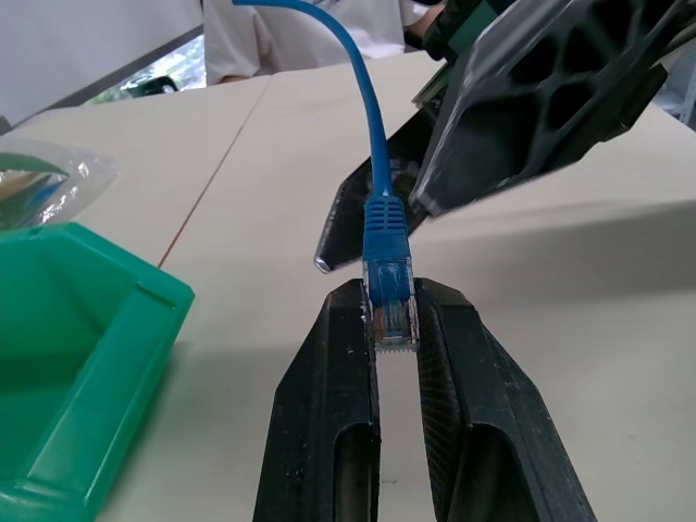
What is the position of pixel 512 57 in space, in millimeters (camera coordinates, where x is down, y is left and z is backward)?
(-38, -30, -78)

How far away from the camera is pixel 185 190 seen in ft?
1.197

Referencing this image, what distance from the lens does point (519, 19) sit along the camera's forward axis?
0.260ft

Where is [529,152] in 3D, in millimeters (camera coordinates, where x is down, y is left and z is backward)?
(-22, -36, -85)

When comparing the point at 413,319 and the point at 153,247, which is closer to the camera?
the point at 413,319

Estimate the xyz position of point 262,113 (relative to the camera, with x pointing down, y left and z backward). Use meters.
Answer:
(-0.168, 0.097, -0.484)

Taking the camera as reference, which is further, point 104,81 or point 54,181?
point 104,81

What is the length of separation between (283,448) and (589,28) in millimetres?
89

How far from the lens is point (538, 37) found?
7.7 cm

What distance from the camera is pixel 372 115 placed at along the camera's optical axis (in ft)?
0.330

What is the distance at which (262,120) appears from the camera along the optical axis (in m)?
0.465

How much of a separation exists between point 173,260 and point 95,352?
0.415 ft

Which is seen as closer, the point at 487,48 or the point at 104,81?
the point at 487,48

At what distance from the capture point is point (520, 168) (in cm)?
8.6

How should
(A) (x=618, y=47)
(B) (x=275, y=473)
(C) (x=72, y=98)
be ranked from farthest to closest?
(C) (x=72, y=98) > (A) (x=618, y=47) > (B) (x=275, y=473)

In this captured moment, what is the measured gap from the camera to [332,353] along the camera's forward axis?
0.069m

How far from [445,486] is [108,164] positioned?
18.44 inches

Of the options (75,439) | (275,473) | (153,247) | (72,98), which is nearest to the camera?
(275,473)

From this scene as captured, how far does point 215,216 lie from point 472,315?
27.7cm

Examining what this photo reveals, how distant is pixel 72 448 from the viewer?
0.148 m

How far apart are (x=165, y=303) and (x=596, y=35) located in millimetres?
182

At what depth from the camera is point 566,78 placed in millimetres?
81

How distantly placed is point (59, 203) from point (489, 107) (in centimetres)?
40.8
